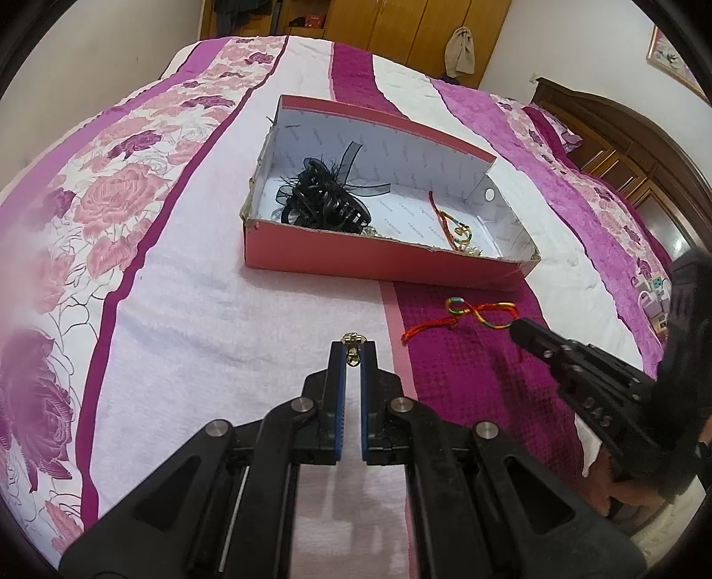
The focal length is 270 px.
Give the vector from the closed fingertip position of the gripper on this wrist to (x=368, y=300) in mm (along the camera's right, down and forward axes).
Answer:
(12, -23, 69)

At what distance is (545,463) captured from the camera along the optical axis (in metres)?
0.140

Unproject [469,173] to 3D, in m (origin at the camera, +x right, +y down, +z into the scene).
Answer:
(0.152, -0.142, 0.310)

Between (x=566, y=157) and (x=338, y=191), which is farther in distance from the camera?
(x=566, y=157)

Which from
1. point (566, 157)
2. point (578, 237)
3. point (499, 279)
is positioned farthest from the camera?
point (566, 157)

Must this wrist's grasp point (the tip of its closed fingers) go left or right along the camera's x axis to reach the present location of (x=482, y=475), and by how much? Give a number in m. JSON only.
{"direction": "right", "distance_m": 0.033}

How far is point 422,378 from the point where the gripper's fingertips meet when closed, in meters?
0.067

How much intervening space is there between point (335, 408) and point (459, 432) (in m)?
0.038

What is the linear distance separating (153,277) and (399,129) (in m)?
0.275

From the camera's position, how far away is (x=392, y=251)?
18.4 cm

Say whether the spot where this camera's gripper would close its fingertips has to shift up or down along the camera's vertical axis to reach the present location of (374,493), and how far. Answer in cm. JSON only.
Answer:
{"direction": "down", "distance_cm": 8.3}

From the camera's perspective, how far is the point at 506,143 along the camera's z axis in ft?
2.647

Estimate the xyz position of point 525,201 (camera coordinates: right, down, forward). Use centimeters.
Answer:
(32.5, -15.4, 42.0)

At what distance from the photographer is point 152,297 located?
0.152 m

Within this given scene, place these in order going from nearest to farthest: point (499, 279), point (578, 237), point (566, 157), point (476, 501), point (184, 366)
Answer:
point (476, 501) → point (184, 366) → point (499, 279) → point (578, 237) → point (566, 157)

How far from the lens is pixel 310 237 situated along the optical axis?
0.169m

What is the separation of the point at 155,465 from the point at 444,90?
4.474 ft

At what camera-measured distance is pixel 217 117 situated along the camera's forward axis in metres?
0.338

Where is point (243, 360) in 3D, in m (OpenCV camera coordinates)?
(-0.063, 0.045, 0.148)

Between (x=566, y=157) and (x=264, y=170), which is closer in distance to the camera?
(x=264, y=170)

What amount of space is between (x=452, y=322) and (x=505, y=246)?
0.492 ft

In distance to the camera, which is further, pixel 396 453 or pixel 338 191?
pixel 338 191

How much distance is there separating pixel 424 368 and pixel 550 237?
35.9 cm

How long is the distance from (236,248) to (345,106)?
0.587ft

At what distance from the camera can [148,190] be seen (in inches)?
8.28

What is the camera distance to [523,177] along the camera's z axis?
1.691ft

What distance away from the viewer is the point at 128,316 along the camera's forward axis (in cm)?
13.6
